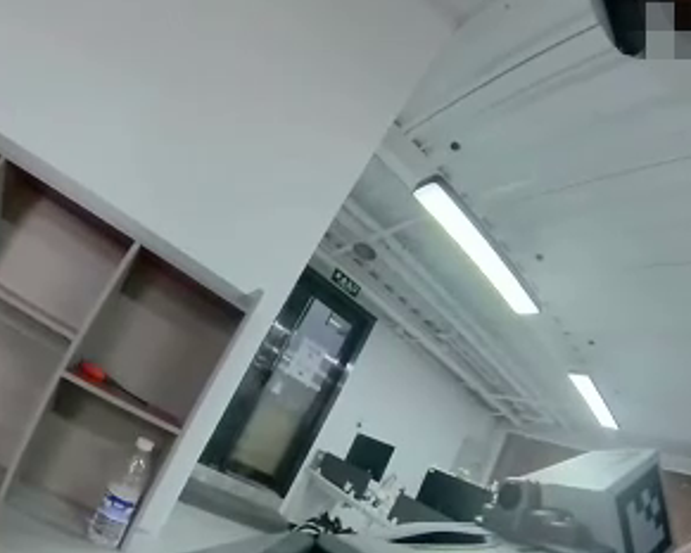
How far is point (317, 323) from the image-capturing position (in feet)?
12.680

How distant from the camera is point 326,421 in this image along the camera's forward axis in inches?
146.16

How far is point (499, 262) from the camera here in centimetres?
204.1

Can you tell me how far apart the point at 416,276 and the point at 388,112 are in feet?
7.385

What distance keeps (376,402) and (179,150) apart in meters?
3.827

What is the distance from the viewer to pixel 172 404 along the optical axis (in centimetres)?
65.2

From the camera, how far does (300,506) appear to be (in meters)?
3.309

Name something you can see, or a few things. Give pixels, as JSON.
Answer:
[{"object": "water bottle", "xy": [117, 497]}]

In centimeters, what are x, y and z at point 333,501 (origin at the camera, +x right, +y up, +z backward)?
(-8.9, -233.7, -325.4)

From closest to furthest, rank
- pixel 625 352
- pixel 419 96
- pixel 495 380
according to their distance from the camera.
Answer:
1. pixel 419 96
2. pixel 625 352
3. pixel 495 380

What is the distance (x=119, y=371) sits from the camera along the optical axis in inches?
24.38

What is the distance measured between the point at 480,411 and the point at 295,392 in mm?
2962

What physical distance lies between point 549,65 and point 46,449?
210.4cm

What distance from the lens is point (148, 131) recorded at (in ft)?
2.406

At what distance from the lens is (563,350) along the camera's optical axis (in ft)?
10.664

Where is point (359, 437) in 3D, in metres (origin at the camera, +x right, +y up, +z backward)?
(0.169, -1.643, -3.431)

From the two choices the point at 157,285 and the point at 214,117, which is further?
the point at 214,117

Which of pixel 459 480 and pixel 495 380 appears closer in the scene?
pixel 459 480
